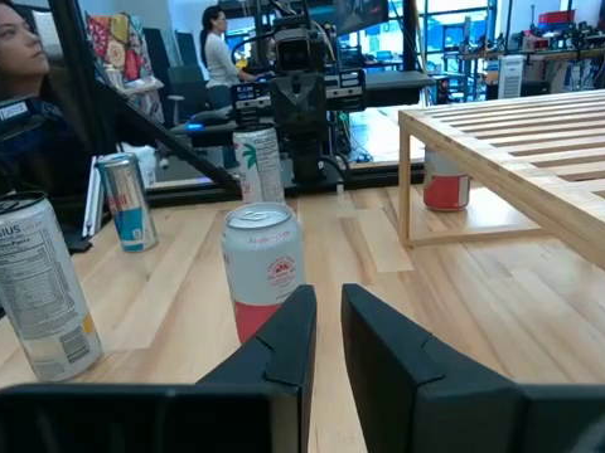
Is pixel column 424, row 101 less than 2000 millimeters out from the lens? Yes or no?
Yes
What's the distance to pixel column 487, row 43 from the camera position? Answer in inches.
Approximately 174.4 inches
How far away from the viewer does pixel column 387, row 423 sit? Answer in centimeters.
Approximately 7.3 centimeters
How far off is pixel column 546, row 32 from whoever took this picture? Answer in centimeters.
Approximately 434.4 centimeters
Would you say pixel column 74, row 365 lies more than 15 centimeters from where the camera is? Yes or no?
Yes
